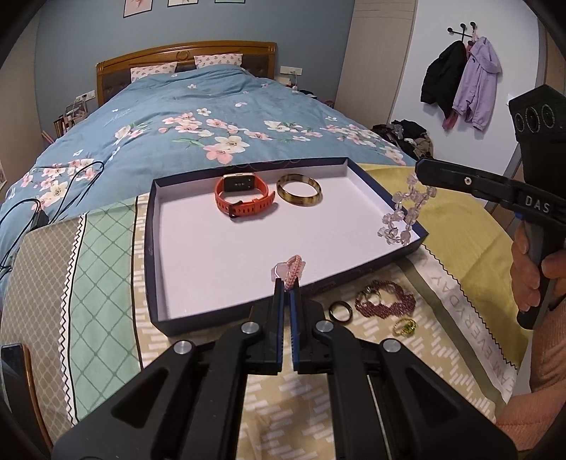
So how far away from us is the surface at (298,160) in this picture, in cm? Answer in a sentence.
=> The surface at (298,160) is at a depth of 30.8 centimeters.
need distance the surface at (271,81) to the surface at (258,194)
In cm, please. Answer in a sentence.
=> Measured in 3D, the distance from the surface at (271,81) to the surface at (258,194) is 175.3 centimeters.
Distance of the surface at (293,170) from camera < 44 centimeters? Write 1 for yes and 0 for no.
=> 1
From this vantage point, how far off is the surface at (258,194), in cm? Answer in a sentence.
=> The camera sees the surface at (258,194) at a depth of 28.1 centimeters.
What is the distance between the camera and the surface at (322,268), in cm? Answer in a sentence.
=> The distance between the camera and the surface at (322,268) comes out to 21.1 centimeters.
